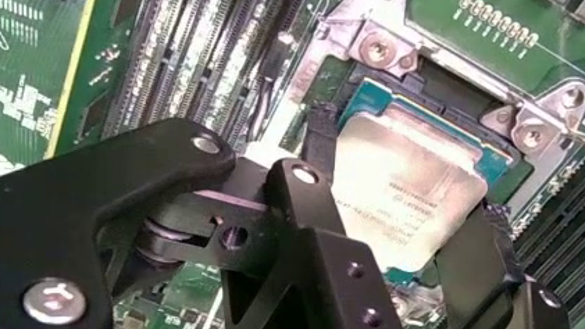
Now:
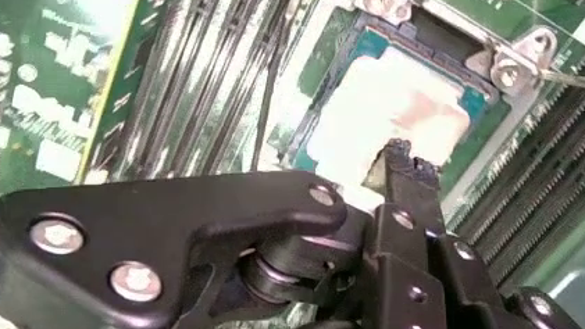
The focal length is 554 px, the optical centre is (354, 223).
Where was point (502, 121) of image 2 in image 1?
[523, 183]
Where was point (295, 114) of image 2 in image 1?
hidden
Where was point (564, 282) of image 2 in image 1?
out of view
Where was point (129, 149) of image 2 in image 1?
hidden
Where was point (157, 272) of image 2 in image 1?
on the gripper
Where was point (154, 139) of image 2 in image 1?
hidden
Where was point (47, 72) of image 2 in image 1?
out of view
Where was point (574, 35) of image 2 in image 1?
out of view
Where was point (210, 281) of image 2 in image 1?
on the gripper
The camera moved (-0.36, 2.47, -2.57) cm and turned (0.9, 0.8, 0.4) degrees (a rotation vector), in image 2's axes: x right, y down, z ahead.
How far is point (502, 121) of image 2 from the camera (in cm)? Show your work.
In image 1: (523, 183)
Lens distortion: small
Without the rotation = (523, 183) rotated by (-0.9, -0.8, -0.4) degrees = (514, 191)
Shift in y = 191 - 121 = 70 px
Pixels from centre = 191 - 223 = -32 px
Depth = (focal length * move down - pixels from centre * move ahead) / shift = (554 * 2.47 - (-32) * (-2.57)) / 70 = (1368.38 - 82.24) / 70 = 1286.14 / 70 = 18.4 cm
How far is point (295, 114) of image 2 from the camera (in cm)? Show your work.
In image 1: hidden, so can't triangulate
Depth: about 18.2 cm
